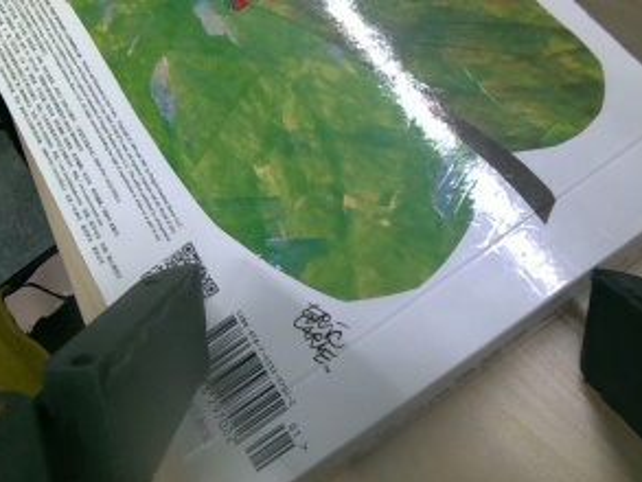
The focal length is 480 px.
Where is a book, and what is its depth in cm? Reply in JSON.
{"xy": [395, 158], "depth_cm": 10.2}
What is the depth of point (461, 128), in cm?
10.2
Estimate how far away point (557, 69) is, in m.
0.10
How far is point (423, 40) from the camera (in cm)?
11.3
